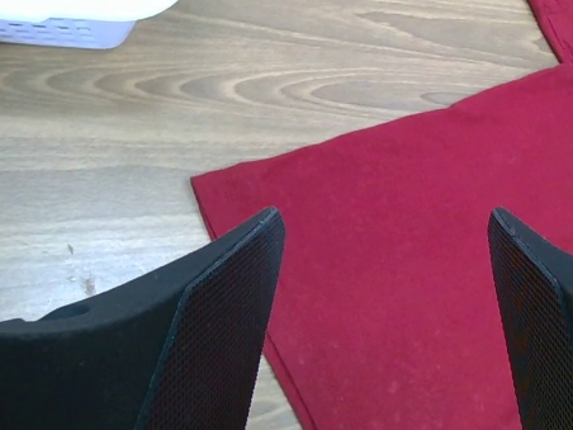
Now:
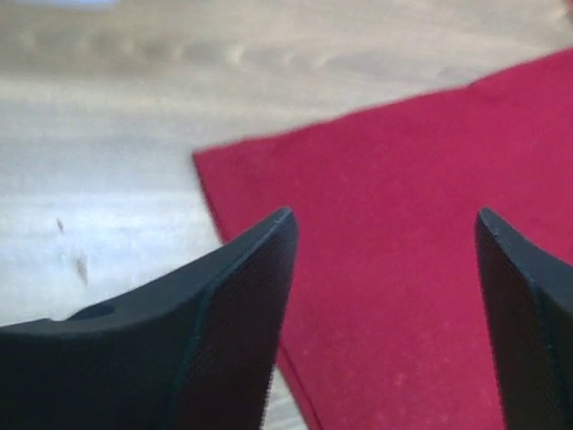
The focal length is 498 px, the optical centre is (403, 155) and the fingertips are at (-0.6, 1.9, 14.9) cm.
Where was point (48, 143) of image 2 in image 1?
[60, 176]
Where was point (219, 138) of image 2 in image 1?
[216, 164]
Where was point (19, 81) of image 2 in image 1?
[33, 121]
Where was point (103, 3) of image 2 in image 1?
[109, 45]
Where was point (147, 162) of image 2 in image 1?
[150, 190]
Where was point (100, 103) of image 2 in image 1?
[106, 137]
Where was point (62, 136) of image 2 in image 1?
[72, 169]
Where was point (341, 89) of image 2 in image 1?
[329, 115]
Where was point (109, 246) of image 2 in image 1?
[116, 267]
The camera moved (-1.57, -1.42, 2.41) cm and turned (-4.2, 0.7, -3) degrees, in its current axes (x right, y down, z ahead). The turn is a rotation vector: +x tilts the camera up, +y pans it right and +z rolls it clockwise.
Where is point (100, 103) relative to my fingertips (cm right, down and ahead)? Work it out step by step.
Same point in image 1: (106, 137)
Lens distortion: small
Without the rotation = (106, 137) rotated by (4.2, -0.7, 3) degrees = (98, 84)
Shift in y = 84 - 103 = -19 px
Pixels from centre = 84 - 155 = -71 px
Depth = (focal length · move down - pixels from centre · move ahead) / shift = (498 · (-1.42) - (-71) · 2.41) / (-19) = (-707.16 - (-171.11)) / (-19) = -536.05 / (-19) = 28.2 cm
Right of the camera ≈ -17.4 cm
Down from the camera ≈ -3.0 cm
Offset = (right, down, depth) - fingertips = (-17.4, -3.0, 28.2) - (-0.6, 1.9, 14.9) = (-16.8, -4.9, 13.3) cm
If I closed now, would that point be between the fingertips? no
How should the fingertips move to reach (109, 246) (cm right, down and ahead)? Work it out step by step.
Same point in image 1: (116, 267)
Lens distortion: small
Without the rotation = (116, 267) rotated by (4.2, -0.7, 3) degrees = (107, 215)
Shift in y = 215 - 246 = -31 px
Pixels from centre = 215 - 155 = 60 px
Depth = (focal length · move down - pixels from centre · move ahead) / shift = (498 · (-1.42) - 60 · 2.41) / (-31) = (-707.16 - 144.6) / (-31) = -851.76 / (-31) = 27.5 cm
Right of the camera ≈ -16.5 cm
Down from the camera ≈ 5.1 cm
Offset = (right, down, depth) - fingertips = (-16.5, 5.1, 27.5) - (-0.6, 1.9, 14.9) = (-15.9, 3.2, 12.6) cm
If I closed now, would that point be between the fingertips? no
